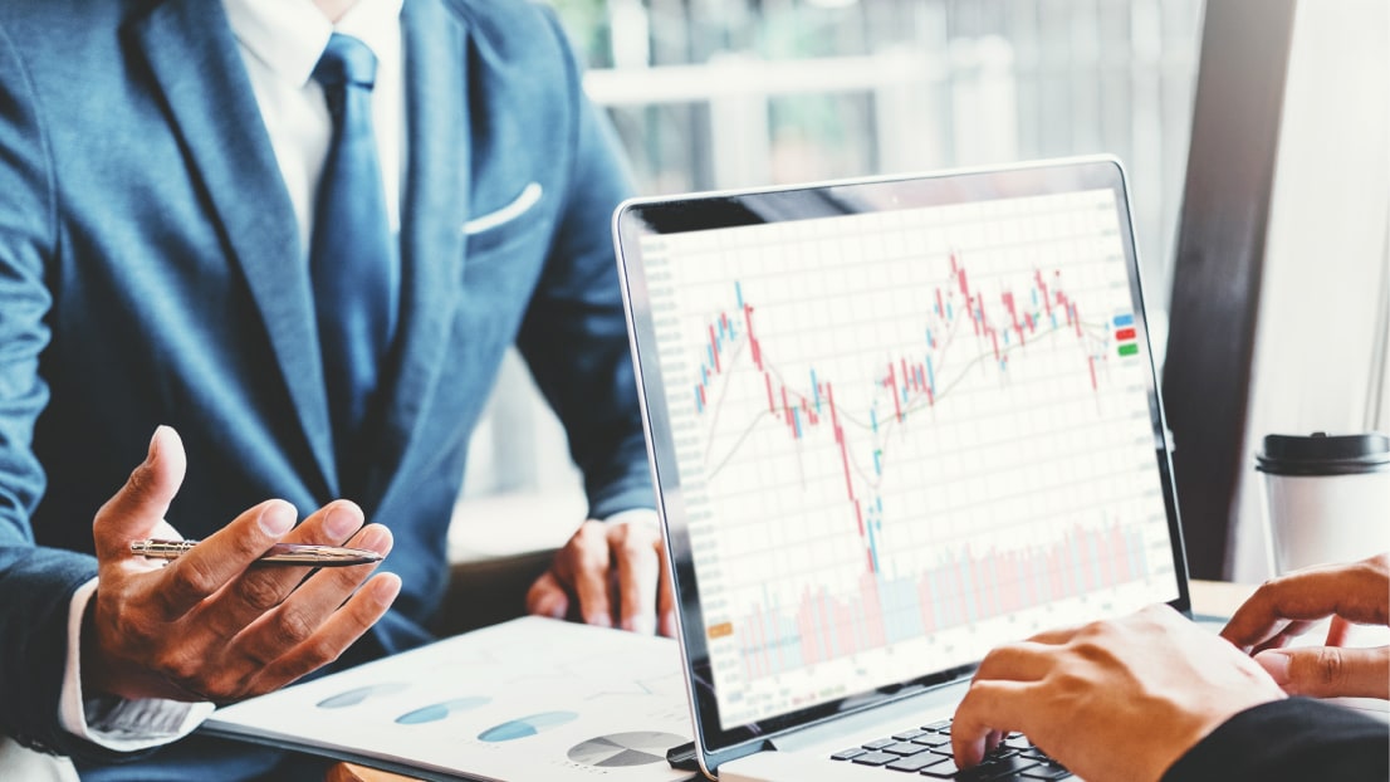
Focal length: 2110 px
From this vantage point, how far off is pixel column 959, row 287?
Around 39.0in.
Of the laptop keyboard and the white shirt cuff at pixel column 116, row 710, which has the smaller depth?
The laptop keyboard.
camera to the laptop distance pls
Around 37.8in.
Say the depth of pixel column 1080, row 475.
Around 40.0in.
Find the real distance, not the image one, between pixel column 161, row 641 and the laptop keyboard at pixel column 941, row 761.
Around 14.6in.
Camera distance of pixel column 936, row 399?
Around 38.4in.
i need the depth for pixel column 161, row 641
Around 39.1in.
